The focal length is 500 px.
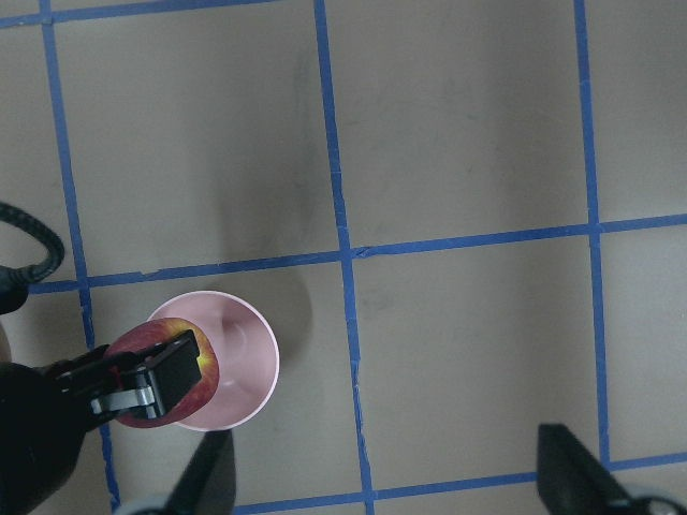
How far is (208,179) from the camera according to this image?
0.450 m

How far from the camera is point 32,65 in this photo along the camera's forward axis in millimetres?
435

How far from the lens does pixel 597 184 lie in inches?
18.13

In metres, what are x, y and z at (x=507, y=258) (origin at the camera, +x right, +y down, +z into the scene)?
(0.151, -0.001, 0.463)

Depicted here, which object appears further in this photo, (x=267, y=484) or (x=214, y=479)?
(x=267, y=484)

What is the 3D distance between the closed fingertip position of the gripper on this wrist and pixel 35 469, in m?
0.172

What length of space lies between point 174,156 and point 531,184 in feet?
1.068

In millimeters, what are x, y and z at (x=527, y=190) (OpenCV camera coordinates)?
(168, -63, 459)

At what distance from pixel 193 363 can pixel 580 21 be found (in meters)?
0.436

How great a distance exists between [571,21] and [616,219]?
0.184 m

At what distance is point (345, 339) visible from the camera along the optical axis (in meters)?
0.468

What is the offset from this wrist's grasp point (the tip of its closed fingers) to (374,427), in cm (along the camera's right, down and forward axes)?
(1.6, 10.4, 31.7)

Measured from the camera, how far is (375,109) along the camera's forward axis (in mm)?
448

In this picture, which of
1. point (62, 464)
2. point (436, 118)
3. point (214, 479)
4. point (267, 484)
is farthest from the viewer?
point (267, 484)

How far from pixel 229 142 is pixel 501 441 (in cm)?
38.2

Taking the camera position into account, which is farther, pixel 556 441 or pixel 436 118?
pixel 436 118

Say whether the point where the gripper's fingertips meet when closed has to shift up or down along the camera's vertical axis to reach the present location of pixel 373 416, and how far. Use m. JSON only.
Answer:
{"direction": "down", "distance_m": 0.093}

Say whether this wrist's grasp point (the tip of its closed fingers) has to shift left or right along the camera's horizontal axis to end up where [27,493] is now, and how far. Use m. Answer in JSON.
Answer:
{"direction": "left", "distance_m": 0.156}

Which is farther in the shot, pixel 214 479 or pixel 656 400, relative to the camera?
pixel 656 400

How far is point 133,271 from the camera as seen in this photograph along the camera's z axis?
1.495ft

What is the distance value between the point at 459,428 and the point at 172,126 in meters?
0.388

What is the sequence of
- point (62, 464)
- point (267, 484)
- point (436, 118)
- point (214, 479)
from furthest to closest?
point (267, 484), point (436, 118), point (62, 464), point (214, 479)

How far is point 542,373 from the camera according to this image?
0.475 m

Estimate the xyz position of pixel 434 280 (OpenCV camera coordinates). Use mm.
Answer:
(83, 20, 464)

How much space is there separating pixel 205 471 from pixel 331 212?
34.9 centimetres

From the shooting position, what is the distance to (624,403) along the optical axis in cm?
48.2

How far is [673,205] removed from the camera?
0.464 metres
